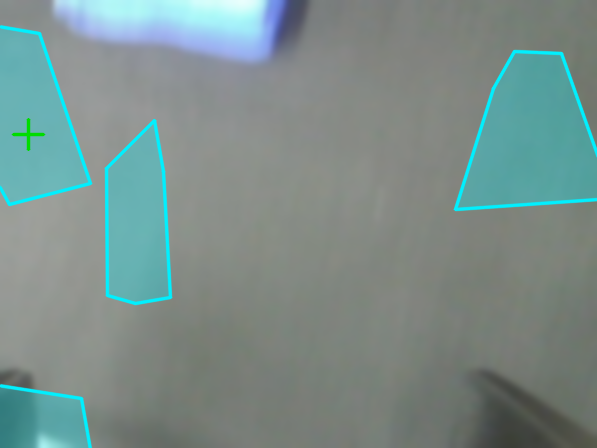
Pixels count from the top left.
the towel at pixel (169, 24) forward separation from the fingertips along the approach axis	0.374 m
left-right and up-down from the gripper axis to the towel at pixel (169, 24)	left 0.049 m, up 0.081 m
